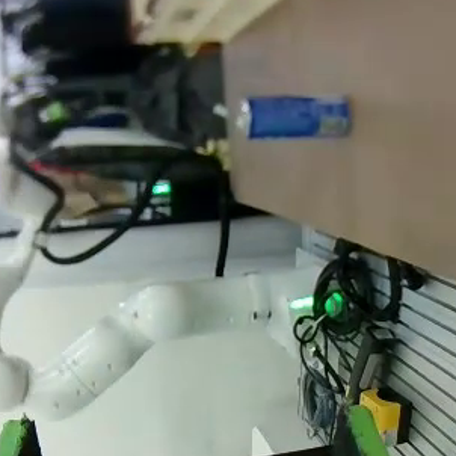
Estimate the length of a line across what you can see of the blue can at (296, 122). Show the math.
True span ≈ 4.8 cm
Endpoints: (296, 97), (296, 138)
Apparent span = 138 - 97 = 41 px
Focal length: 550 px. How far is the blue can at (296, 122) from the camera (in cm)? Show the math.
Distance = focal length × true span / apparent span = 550 × 4.8 / 41 = 64.4 cm
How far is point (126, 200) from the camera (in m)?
1.874
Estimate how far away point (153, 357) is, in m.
1.873
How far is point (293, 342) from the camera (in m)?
0.961
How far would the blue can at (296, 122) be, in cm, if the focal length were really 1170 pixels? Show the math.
Distance = focal length × true span / apparent span = 1170 × 4.8 / 41 = 137.0 cm
